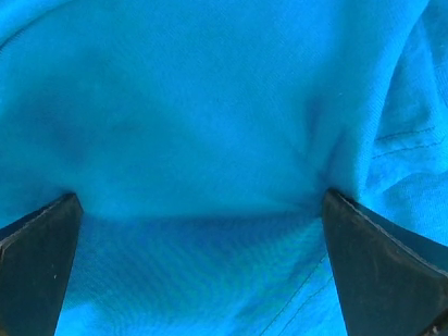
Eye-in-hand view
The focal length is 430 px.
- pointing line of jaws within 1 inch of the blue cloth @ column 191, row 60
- No.
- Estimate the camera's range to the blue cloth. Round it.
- 5 inches from the camera.
